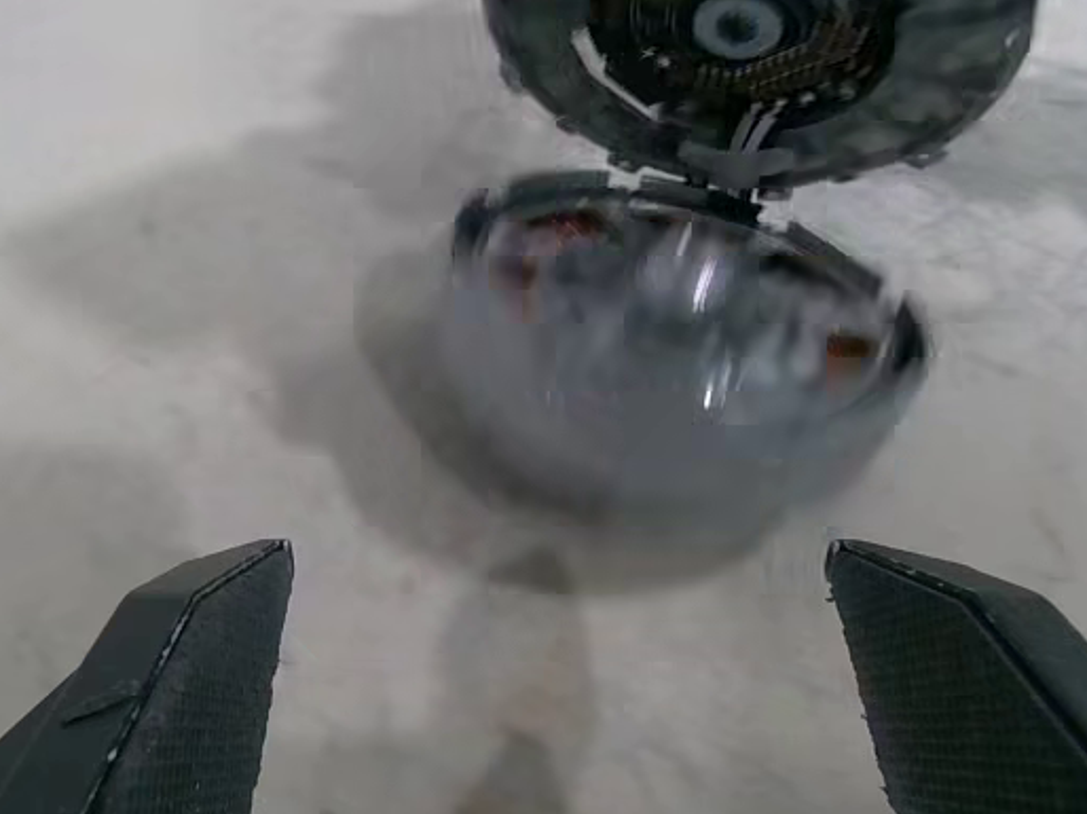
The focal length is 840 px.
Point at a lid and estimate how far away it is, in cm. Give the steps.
Pixel: (715, 85)
Edges: (521, 87), (1005, 87)
Apparent size = 1005 - 521 = 484 px
Actual size: about 7.9 cm
Distance from the camera = focal length * actual size / apparent size = 840 * 7.9 / 484 = 13.7 cm
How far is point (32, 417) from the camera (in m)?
0.18
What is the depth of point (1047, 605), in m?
0.08
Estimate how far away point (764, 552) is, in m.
0.16
